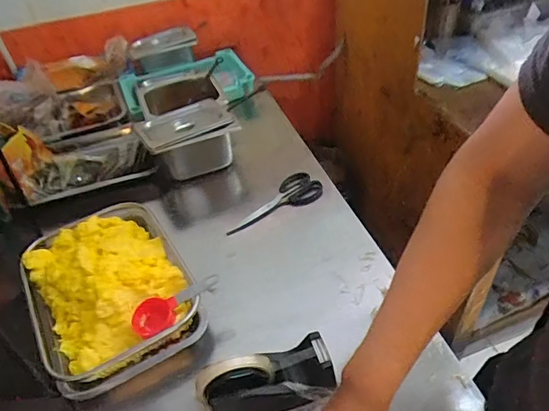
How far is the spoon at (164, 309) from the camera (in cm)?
61.4
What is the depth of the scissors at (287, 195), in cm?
82.8
